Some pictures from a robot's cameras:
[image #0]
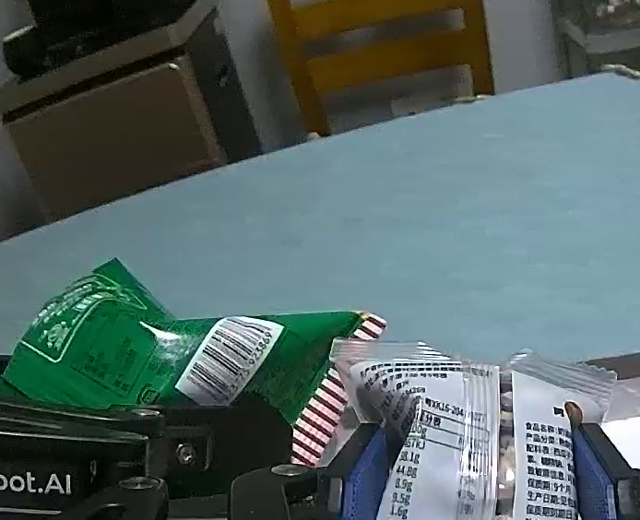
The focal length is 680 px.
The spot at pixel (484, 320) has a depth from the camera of 39.3 cm.
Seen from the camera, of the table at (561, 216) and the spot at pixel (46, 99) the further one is the spot at pixel (46, 99).
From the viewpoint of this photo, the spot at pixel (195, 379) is 17.6 cm away.
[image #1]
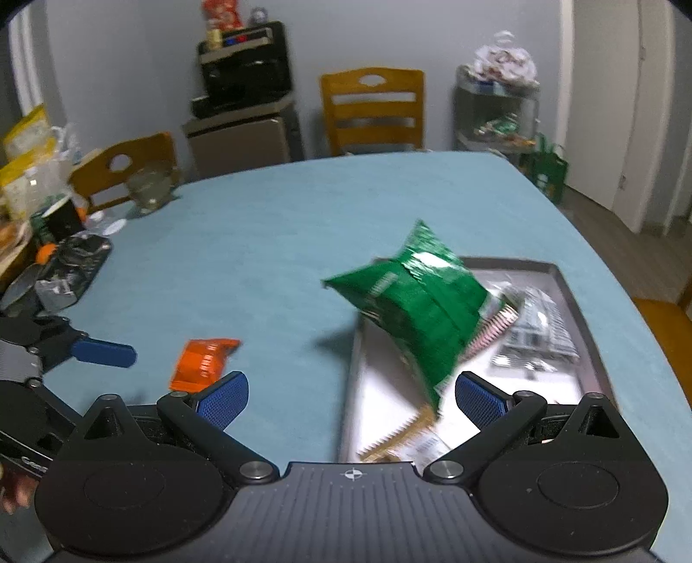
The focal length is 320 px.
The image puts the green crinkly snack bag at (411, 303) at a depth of 21.0 cm.
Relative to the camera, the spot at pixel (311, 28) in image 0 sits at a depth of 134.1 cm.
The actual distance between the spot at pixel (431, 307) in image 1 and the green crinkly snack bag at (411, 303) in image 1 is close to 1.4 cm.
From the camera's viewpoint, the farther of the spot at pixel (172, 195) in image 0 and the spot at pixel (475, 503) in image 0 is the spot at pixel (172, 195) in image 0.
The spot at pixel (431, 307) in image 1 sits 21.0 cm from the camera.
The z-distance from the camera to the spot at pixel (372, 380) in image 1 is 25.2 cm.
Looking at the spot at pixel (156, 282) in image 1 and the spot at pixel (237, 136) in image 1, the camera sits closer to the spot at pixel (156, 282) in image 1.
